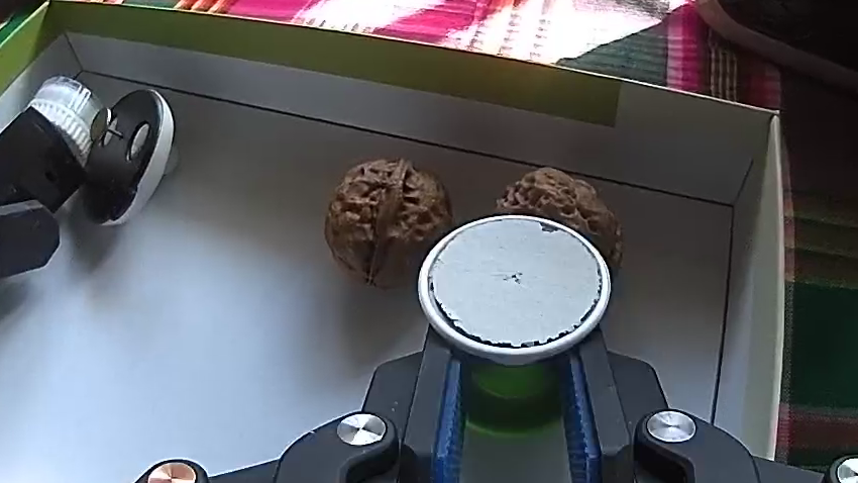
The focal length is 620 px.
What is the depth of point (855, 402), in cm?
12.2
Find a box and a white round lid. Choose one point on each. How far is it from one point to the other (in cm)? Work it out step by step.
Box: at (205, 329), depth ≈ 13.4 cm
White round lid: at (513, 288), depth ≈ 10.7 cm
Gap in the image plane ≈ 7.7 cm
Depth gap = 13.4 - 10.7 = 2.7 cm
Distance = sqrt(gap in the image plane^2 + depth gap^2) = sqrt(7.7^2 + 2.7^2) = 8.2 cm
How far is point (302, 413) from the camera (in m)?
0.122
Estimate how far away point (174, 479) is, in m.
0.064
